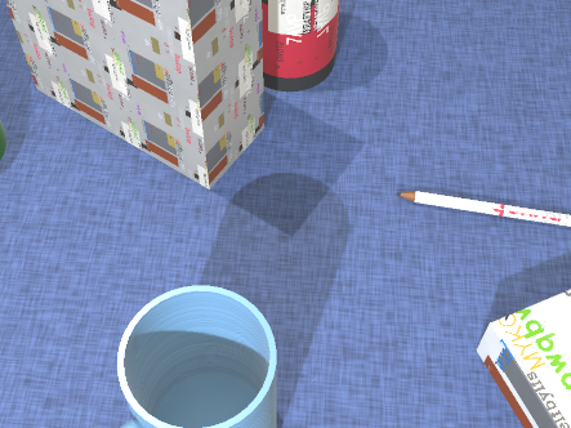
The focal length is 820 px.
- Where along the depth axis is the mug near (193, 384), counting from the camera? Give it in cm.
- about 47.2 cm
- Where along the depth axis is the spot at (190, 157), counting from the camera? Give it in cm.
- about 53.3 cm
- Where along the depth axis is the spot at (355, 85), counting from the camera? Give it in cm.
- about 60.2 cm
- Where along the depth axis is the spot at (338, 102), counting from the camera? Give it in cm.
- about 59.3 cm
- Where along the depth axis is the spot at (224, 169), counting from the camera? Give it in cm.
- about 55.5 cm
